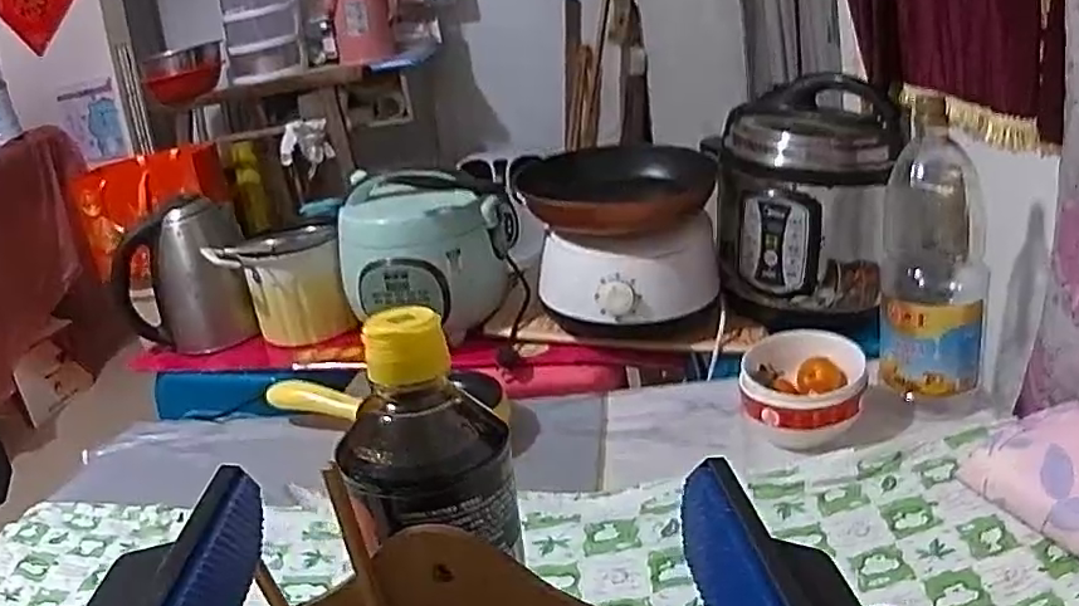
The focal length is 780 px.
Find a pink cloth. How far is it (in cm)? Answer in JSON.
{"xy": [1069, 469], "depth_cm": 41.9}
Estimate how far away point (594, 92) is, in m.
2.287
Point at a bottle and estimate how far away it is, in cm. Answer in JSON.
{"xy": [425, 451], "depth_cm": 29.8}
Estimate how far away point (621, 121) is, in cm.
225.7
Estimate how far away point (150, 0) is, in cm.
238.1
